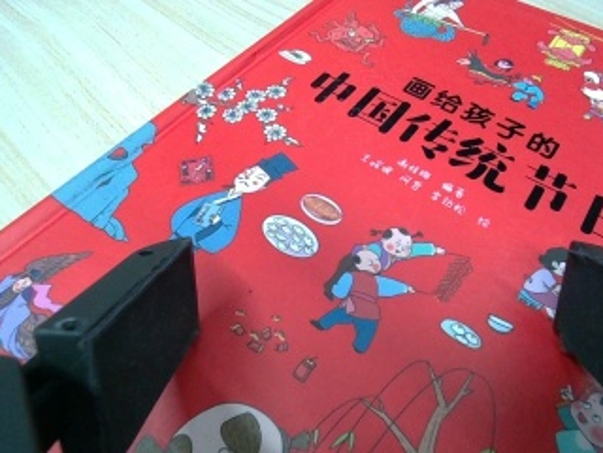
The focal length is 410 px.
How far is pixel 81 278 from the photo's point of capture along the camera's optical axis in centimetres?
10.9

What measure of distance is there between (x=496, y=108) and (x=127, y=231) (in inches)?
4.77

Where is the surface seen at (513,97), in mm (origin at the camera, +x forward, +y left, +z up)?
(135, -73, 44)

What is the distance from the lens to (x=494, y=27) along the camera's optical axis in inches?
6.12

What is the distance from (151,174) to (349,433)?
0.091 meters

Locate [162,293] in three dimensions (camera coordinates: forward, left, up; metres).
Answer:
(0.074, 0.024, -0.012)

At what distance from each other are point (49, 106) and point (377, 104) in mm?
122

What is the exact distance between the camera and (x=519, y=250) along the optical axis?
0.105m

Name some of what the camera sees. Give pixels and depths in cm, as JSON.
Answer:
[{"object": "red book", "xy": [389, 218], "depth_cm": 11.3}]

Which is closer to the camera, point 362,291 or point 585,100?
point 362,291

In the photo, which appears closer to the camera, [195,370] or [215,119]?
[195,370]

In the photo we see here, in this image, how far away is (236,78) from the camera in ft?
0.485

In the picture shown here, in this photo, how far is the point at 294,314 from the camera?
100mm

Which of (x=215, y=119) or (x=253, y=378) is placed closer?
(x=253, y=378)

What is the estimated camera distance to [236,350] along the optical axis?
97mm

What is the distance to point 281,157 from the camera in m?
0.127

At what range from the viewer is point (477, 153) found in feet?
0.402

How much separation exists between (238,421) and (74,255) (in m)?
0.063
